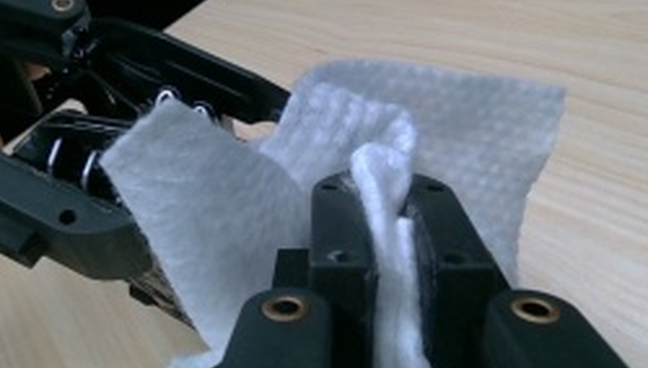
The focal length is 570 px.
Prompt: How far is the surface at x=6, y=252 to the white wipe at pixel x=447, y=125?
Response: The straight-line distance between the surface at x=6, y=252 and the white wipe at pixel x=447, y=125 is 9.2 centimetres.

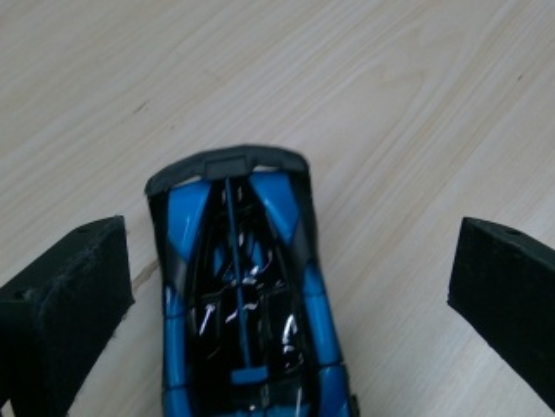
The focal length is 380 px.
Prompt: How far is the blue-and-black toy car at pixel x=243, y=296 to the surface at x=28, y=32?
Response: The straight-line distance between the blue-and-black toy car at pixel x=243, y=296 and the surface at x=28, y=32 is 25.5 centimetres.

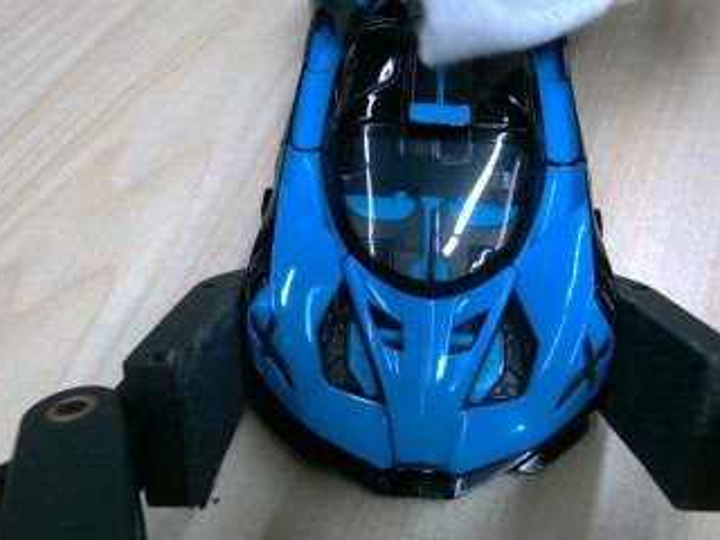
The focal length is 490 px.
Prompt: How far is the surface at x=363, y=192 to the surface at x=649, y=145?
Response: The straight-line distance between the surface at x=363, y=192 and the surface at x=649, y=145 is 9.1 centimetres.

